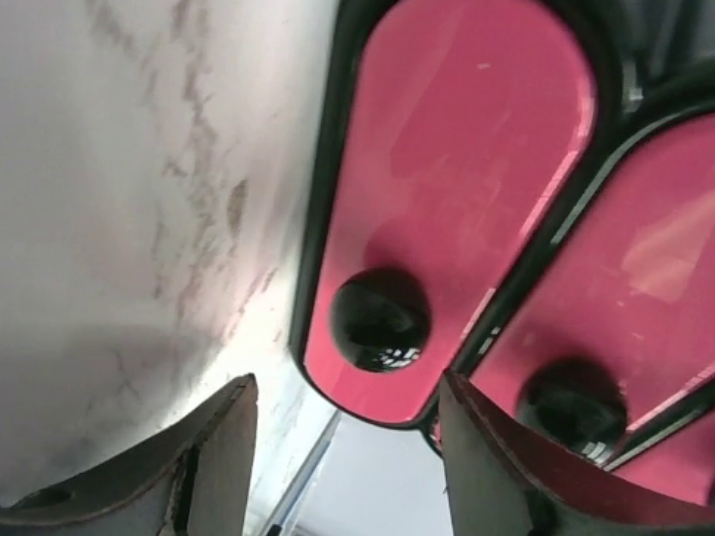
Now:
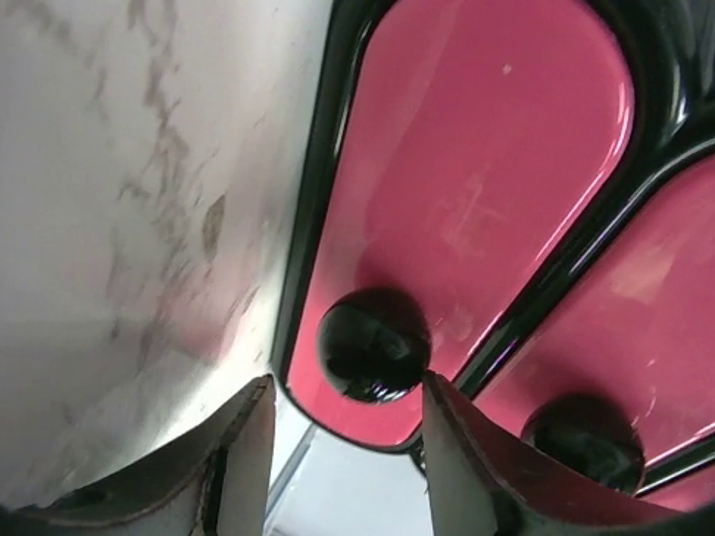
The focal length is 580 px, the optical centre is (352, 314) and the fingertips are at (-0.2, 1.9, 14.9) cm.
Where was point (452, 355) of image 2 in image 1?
[452, 327]
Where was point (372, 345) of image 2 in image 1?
[379, 320]
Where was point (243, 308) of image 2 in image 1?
[263, 287]
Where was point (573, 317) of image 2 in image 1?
[559, 286]
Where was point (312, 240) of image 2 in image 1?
[324, 225]
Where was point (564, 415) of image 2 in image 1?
[553, 377]
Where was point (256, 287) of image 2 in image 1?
[275, 268]
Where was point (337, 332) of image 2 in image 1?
[347, 308]
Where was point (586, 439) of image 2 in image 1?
[574, 398]
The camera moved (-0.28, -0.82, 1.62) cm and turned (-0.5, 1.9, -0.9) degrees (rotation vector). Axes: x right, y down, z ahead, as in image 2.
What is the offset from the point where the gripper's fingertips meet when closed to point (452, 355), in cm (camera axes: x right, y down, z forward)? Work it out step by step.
In image 1: (452, 327)
Lens distortion: small
Without the rotation = (452, 327) rotated by (0.5, -1.9, 0.9) degrees = (432, 323)
Disparity in y = 323 - 355 = -32 px
Pixels from centre = 323 - 314 = 9 px
Depth = (focal length · move down - pixels from centre · move ahead) / disparity = (580 · (-0.82) - 9 · 1.62) / (-32) = (-475.6 - 14.58) / (-32) = -490.18 / (-32) = 15.3 cm
Right of the camera = (x - centre x) · depth / focal length = (452 - 352) · 15.3 / 580 = 2.6 cm
Down from the camera = (y - centre y) · depth / focal length = (355 - 314) · 15.3 / 580 = 1.1 cm
From the fingertips = (right, down, depth) - fingertips = (2.6, 1.1, 15.3) - (-0.2, 1.9, 14.9) = (2.8, -0.8, 0.4) cm
Between the fingers? maybe
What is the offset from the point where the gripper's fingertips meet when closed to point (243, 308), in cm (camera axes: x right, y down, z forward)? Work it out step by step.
In image 1: (263, 287)
Lens distortion: small
Without the rotation = (263, 287) rotated by (0.5, -1.9, 0.9) degrees = (244, 280)
Disparity in y = 280 - 308 = -28 px
Pixels from centre = 280 - 314 = -34 px
Depth = (focal length · move down - pixels from centre · move ahead) / disparity = (580 · (-0.82) - (-34) · 1.62) / (-28) = (-475.6 - (-55.08)) / (-28) = -420.52 / (-28) = 15.0 cm
Right of the camera = (x - centre x) · depth / focal length = (243 - 352) · 15.0 / 580 = -2.8 cm
Down from the camera = (y - centre y) · depth / focal length = (308 - 314) · 15.0 / 580 = -0.2 cm
From the fingertips = (right, down, depth) - fingertips = (-2.8, -0.2, 15.0) - (-0.2, 1.9, 14.9) = (-2.6, -2.1, 0.1) cm
Between the fingers? no
